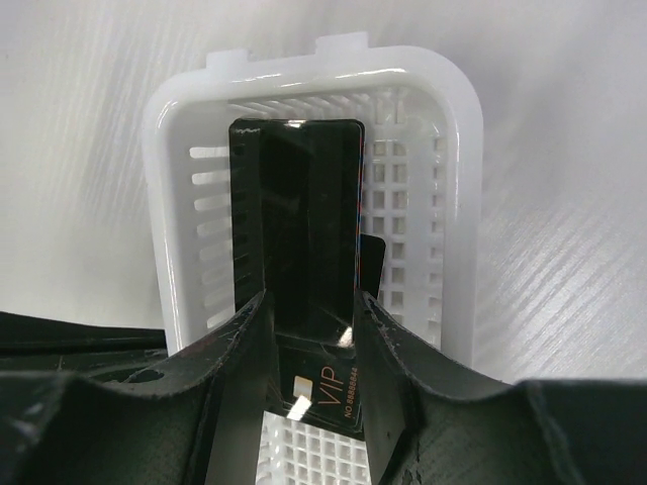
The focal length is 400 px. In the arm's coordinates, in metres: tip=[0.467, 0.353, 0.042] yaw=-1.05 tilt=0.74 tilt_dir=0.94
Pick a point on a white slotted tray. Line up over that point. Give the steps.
White slotted tray: pixel (417, 105)
Going straight down, the gripper lands at: (318, 294)
Offset right in the image ≈ 0.033 m
Offset up in the image ≈ 0.068 m
Image right, in the arm's axes = (cos(yaw), sin(yaw)) = (cos(-1.05), sin(-1.05)) = (0.498, -0.867)
Image up, in the arm's axes = (-sin(yaw), cos(yaw)) = (0.867, 0.498)
Move = offset right × image right + offset up × image up = 0.033 × (0.498, -0.867) + 0.068 × (0.867, 0.498) = (0.075, 0.005) m
Goal = tip + move = (0.467, 0.353) + (0.075, 0.005) = (0.542, 0.358) m
Length of the move = √(0.075² + 0.005²) = 0.075 m
Lined up to begin with (within 0.02 m)? 0.075 ≥ 0.02, so no
